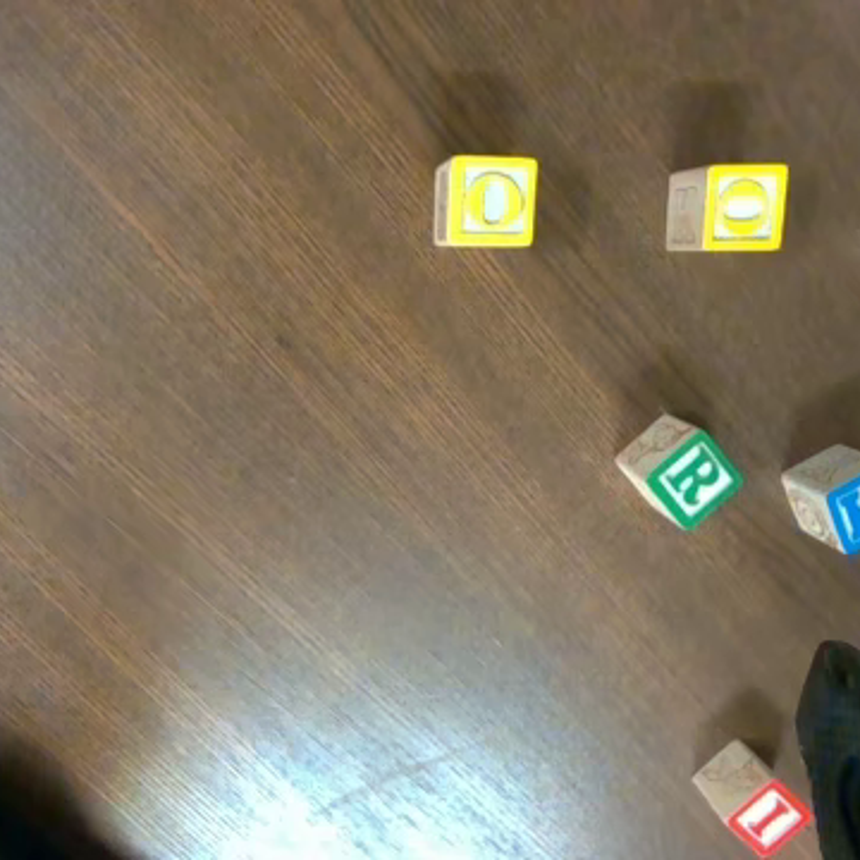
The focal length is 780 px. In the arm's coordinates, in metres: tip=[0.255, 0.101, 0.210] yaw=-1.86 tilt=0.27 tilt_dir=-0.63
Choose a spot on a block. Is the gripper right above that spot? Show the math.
Block: pixel (483, 182)
Where the gripper would land: (319, 404)
Error right in the picture: about 0.057 m
Error up in the picture: about 0.084 m
Picture right, in the arm's axes = (cos(yaw), sin(yaw)) = (cos(-1.86), sin(-1.86)) = (-0.285, -0.958)
Picture up, in the arm's axes = (-sin(yaw), cos(yaw)) = (0.958, -0.285)
Move = error right * picture right + error up * picture up = 0.057 * (-0.285, -0.958) + 0.084 * (0.958, -0.285) = (0.064, -0.079) m
Goal = tip + move = (0.255, 0.101) + (0.064, -0.079) = (0.319, 0.022) m
Length of the move = sqrt(0.064^2 + (-0.079)^2) = 0.102 m
Lined up (within 0.02 m)? 0.102 >= 0.02, so no
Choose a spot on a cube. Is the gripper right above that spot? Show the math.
Cube: pixel (729, 199)
Where the gripper would land: (319, 404)
Error right in the picture: about 0.147 m
Error up in the picture: about 0.079 m
Picture right, in the arm's axes = (cos(yaw), sin(yaw)) = (cos(-1.86), sin(-1.86)) = (-0.285, -0.958)
Picture up, in the arm's axes = (-sin(yaw), cos(yaw)) = (0.958, -0.285)
Move = error right * picture right + error up * picture up = 0.147 * (-0.285, -0.958) + 0.079 * (0.958, -0.285) = (0.034, -0.163) m
Goal = tip + move = (0.255, 0.101) + (0.034, -0.163) = (0.289, -0.062) m
Length of the move = sqrt(0.034^2 + (-0.163)^2) = 0.167 m
Lined up (within 0.02 m)? 0.167 >= 0.02, so no
